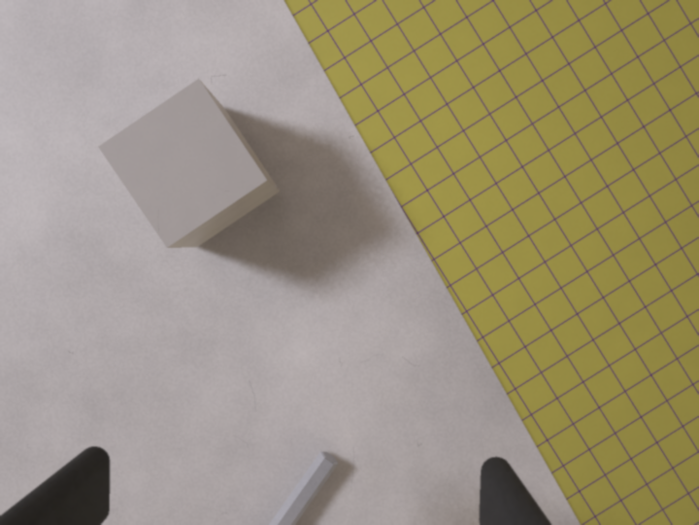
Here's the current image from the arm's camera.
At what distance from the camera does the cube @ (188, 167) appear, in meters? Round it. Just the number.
0.15
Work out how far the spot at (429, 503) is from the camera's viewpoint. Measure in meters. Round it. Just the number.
0.18
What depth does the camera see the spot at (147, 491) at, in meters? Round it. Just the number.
0.18
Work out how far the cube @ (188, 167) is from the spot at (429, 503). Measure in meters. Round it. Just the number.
0.12
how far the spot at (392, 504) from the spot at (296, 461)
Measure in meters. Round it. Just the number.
0.03
